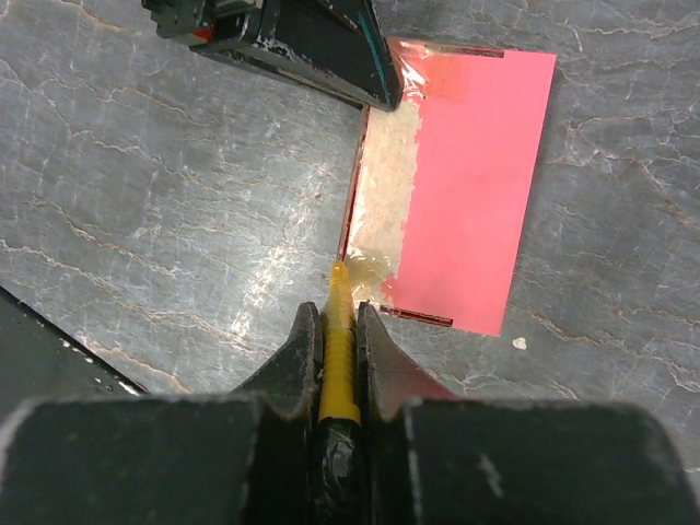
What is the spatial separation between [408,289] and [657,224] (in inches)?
4.88

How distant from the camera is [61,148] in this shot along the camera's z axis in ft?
0.860

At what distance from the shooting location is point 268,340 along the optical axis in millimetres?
246

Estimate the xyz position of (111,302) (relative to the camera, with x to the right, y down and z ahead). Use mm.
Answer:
(-148, 24, 264)

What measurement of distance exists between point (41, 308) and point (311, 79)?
0.238 meters

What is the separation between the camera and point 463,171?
0.633 feet

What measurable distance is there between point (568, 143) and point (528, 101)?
39mm

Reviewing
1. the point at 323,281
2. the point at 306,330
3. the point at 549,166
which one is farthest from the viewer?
the point at 323,281

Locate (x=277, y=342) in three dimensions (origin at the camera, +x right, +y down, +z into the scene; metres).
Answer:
(-0.041, 0.046, 0.245)

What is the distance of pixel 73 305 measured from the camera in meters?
0.270

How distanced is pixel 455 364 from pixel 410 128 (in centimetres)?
12.3

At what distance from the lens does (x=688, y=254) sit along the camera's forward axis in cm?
20.2

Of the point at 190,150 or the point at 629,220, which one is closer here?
the point at 629,220

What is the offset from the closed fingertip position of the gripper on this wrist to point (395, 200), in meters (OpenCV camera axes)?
(0.024, -0.047, 0.050)

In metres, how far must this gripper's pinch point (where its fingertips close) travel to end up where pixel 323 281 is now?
0.089

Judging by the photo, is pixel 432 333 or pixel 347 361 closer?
pixel 347 361

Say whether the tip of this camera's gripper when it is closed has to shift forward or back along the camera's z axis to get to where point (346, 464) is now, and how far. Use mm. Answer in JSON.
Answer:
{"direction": "back", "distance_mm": 71}

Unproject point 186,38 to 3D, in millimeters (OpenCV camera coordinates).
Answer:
(-58, -80, 152)

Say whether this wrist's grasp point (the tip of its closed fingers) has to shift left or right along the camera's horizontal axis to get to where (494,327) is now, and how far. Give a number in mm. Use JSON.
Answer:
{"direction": "right", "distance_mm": 70}

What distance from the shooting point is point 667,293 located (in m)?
0.205

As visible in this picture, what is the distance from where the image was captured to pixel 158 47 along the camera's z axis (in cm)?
24.5

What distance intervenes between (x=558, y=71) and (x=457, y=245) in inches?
3.94

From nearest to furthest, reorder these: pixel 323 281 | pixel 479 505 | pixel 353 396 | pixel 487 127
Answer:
1. pixel 479 505
2. pixel 353 396
3. pixel 487 127
4. pixel 323 281

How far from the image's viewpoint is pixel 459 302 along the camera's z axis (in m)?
0.199

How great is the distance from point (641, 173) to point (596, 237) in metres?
0.036

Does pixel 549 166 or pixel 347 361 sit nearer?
pixel 347 361

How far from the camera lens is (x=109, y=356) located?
26.8 cm
